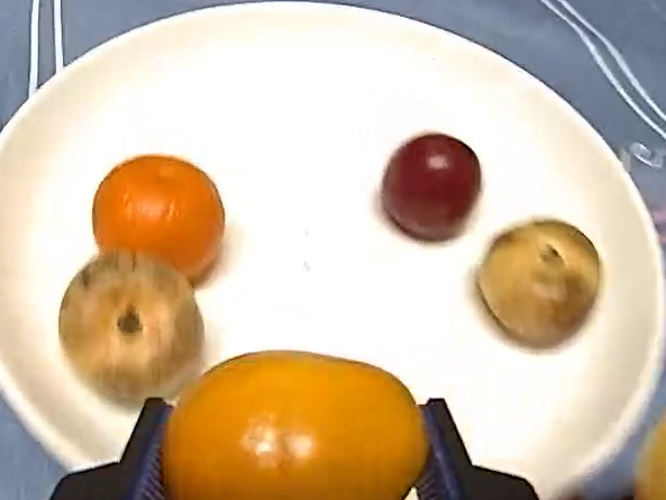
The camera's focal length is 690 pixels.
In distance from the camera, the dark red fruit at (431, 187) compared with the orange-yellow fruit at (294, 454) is farther.
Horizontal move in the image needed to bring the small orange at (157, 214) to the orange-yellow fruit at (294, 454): right.
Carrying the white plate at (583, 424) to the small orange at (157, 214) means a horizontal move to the left in the frame.
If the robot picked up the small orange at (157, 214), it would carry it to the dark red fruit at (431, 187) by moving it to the right in the frame.
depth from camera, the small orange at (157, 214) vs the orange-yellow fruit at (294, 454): farther
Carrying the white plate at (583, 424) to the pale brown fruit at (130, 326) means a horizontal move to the left in the frame.
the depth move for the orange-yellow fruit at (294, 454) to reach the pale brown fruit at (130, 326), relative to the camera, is farther
